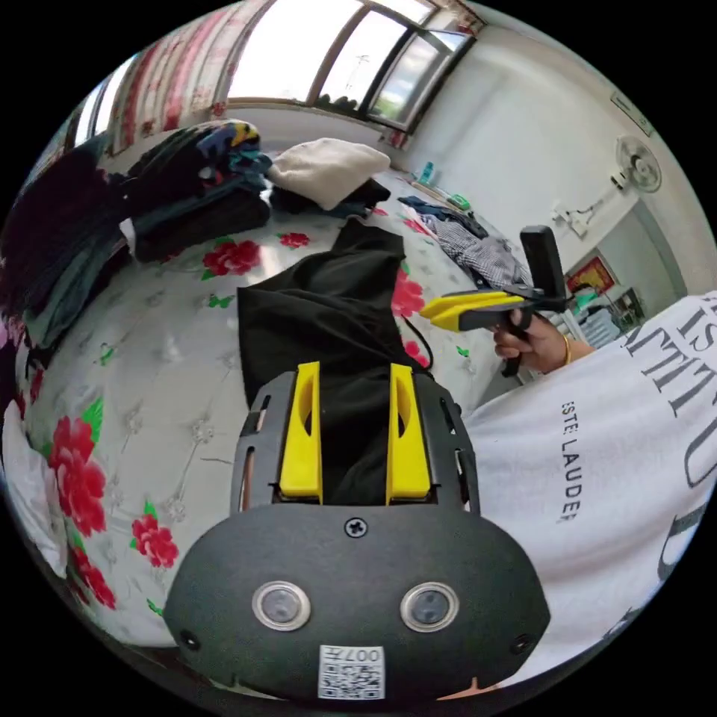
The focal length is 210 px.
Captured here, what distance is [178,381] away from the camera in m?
0.235

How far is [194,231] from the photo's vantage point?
33.2 centimetres

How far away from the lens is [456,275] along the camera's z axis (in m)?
0.653

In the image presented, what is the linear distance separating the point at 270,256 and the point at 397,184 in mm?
1386

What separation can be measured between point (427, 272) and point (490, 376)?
35.2cm

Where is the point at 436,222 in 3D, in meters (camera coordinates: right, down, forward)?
(0.344, -0.646, 0.798)

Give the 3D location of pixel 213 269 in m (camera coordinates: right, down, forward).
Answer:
(-0.304, -0.194, 0.345)

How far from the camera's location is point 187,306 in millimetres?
290

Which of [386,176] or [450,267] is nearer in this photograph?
[450,267]

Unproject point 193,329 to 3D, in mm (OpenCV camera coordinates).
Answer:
(-274, -55, 277)

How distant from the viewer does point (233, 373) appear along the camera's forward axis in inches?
10.80

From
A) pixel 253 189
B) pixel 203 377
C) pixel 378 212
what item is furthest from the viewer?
pixel 378 212

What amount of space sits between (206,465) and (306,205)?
0.683 m

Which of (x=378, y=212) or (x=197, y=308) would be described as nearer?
(x=197, y=308)

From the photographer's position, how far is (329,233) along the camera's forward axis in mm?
523

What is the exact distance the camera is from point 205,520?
6.81 inches

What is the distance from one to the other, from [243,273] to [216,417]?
0.935 feet

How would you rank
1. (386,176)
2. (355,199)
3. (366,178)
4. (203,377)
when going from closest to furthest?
(203,377) → (366,178) → (355,199) → (386,176)

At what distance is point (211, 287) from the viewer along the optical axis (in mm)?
323

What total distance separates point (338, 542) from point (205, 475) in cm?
26.8

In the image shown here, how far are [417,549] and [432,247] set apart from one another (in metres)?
0.870

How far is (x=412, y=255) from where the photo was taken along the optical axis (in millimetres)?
610

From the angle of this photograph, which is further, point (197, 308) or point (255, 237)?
point (255, 237)
